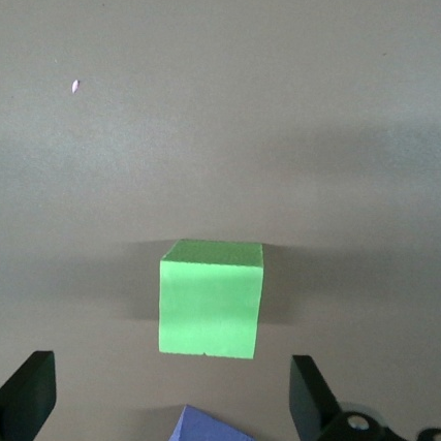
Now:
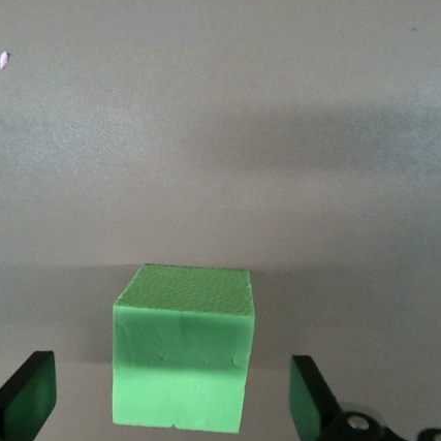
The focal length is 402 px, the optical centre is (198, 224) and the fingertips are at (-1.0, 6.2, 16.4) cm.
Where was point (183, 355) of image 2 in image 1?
[210, 298]
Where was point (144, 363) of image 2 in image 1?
[182, 304]
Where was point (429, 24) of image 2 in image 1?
[396, 48]
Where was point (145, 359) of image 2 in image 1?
[183, 301]
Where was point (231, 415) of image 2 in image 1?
[247, 345]
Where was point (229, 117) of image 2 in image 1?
[245, 124]
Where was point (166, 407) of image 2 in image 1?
[199, 338]
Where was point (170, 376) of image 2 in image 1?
[201, 314]
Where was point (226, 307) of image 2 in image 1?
[242, 262]
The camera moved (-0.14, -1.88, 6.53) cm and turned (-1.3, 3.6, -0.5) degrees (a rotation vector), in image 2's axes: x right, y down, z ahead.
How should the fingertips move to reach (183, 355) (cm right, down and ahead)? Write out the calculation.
Same point in image 1: (210, 298)
Lens distortion: small
With the camera's turn undone = (210, 298) rotated by (1.3, -3.6, 0.5) degrees = (184, 289)
Disparity in y = 289 − 355 = -66 px
Pixels from centre = 289 − 224 = 65 px
Depth = (focal length × move down − pixels from centre × move ahead) / disparity = (402 × (-1.88) − 65 × 6.53) / (-66) = (-755.76 − 424.45) / (-66) = -1180.21 / (-66) = 17.9 cm
Right of the camera = (x − centre x) × depth / focal length = (183 − 198) × 17.9 / 402 = -0.7 cm
Down from the camera = (y − centre y) × depth / focal length = (355 − 224) × 17.9 / 402 = 5.8 cm
From the fingertips = (right, down, depth) − fingertips = (-0.7, 5.8, 17.9) − (-1.0, 6.2, 16.4) = (0.3, -0.4, 1.5) cm
If I closed now, would that point be between the fingertips? no
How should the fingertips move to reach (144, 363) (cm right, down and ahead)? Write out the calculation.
Same point in image 1: (182, 304)
Lens distortion: small
With the camera's turn undone = (182, 304) rotated by (1.3, -3.6, 0.5) degrees = (156, 295)
Disparity in y = 295 − 363 = -68 px
Pixels from centre = 295 − 224 = 71 px
Depth = (focal length × move down − pixels from centre × move ahead) / disparity = (402 × (-1.88) − 71 × 6.53) / (-68) = (-755.76 − 463.63) / (-68) = -1219.39 / (-68) = 17.9 cm
Right of the camera = (x − centre x) × depth / focal length = (144 − 198) × 17.9 / 402 = -2.4 cm
Down from the camera = (y − centre y) × depth / focal length = (363 − 224) × 17.9 / 402 = 6.2 cm
From the fingertips = (right, down, depth) − fingertips = (-2.4, 6.2, 17.9) − (-1.0, 6.2, 16.4) = (-1.4, 0.0, 1.5) cm
If I closed now, would that point be between the fingertips? maybe
